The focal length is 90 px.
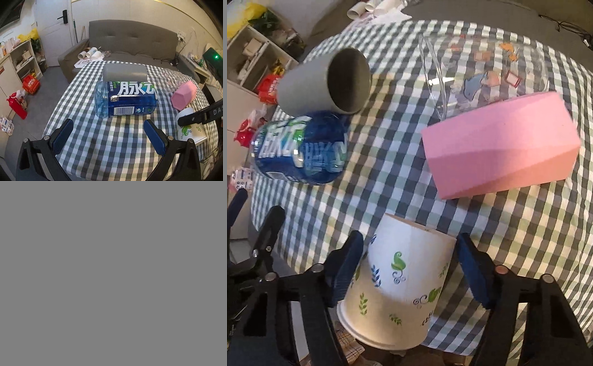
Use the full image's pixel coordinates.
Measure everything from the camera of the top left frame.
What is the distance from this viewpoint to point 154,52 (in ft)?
2.811

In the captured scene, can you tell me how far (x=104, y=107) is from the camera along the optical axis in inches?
5.27

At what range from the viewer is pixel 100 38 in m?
0.894

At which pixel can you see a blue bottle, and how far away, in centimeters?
[125,98], 13.2 centimeters

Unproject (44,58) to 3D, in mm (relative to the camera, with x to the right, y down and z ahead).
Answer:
(-1371, -786, 1361)

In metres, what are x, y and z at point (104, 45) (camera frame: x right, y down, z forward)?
(-0.049, -0.624, 0.944)

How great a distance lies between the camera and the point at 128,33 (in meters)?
0.805

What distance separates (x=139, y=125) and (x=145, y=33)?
105.6 cm

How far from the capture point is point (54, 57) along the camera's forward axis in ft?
4.391

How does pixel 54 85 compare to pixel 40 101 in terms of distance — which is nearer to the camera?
pixel 40 101

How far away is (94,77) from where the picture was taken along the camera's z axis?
27.5 centimetres

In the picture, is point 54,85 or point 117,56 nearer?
point 117,56

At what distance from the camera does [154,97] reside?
13.3cm

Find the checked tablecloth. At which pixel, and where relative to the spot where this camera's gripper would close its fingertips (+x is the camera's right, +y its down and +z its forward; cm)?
(97,146), offset (-1.9, 5.7, 0.5)

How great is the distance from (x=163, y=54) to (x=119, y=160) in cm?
117.1

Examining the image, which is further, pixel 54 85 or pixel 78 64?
pixel 54 85

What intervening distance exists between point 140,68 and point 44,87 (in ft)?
4.541

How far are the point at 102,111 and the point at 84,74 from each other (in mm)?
194

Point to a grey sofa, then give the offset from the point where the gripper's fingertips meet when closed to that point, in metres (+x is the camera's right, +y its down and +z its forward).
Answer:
(132,40), offset (0.290, -0.688, 0.712)

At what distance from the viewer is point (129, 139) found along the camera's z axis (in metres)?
0.142
